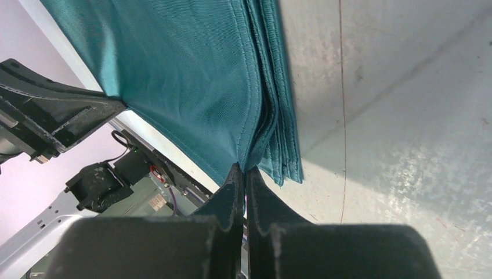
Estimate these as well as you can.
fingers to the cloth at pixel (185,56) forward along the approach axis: 5cm
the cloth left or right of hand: Left
